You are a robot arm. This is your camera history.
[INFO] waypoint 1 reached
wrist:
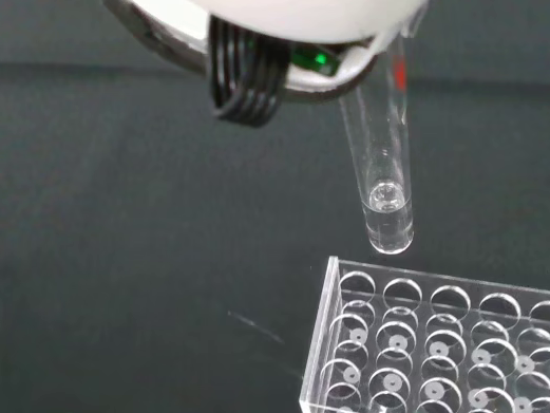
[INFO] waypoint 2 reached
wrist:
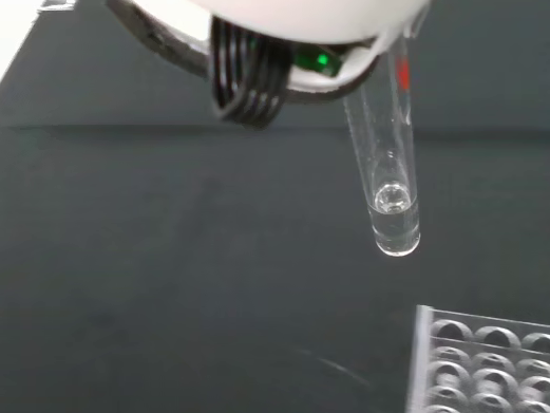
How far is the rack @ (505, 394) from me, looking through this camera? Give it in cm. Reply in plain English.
39.7 cm.
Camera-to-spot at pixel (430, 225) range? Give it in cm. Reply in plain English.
Roughly 48.3 cm.
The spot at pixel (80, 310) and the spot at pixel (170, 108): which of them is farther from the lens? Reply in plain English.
The spot at pixel (170, 108) sits farther back.
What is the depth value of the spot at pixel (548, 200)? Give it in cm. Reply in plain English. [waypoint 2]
The depth is 47.6 cm.
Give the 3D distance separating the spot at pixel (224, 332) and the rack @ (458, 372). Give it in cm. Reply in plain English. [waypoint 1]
My estimate is 14.6 cm.
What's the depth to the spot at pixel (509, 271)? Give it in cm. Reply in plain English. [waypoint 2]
Somewhere near 45.0 cm.
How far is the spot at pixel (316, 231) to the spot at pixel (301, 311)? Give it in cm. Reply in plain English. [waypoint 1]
Just about 6.0 cm.
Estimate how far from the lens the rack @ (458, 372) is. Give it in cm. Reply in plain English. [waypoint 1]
37.8 cm.
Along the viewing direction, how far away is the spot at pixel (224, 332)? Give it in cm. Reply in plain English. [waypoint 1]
Estimated at 41.4 cm.
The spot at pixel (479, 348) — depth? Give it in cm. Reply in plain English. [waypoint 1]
Around 38.3 cm.
